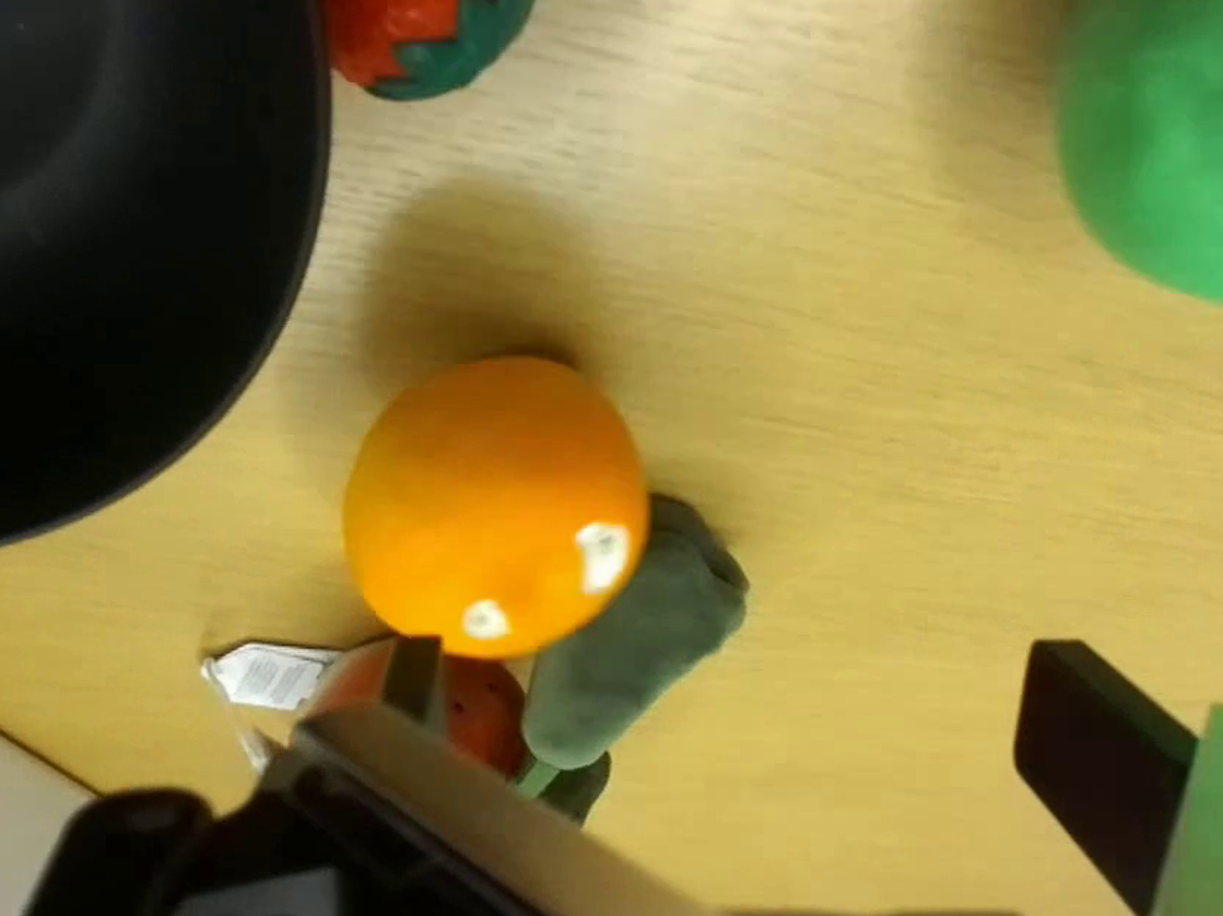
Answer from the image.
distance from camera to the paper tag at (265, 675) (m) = 0.38
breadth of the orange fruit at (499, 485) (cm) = 7
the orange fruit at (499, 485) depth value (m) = 0.23
